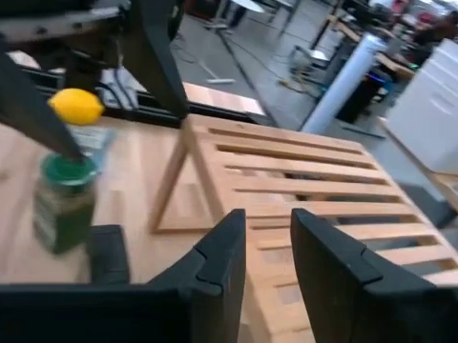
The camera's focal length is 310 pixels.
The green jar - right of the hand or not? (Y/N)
N
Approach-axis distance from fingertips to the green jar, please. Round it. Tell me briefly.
Around 14 centimetres to go.
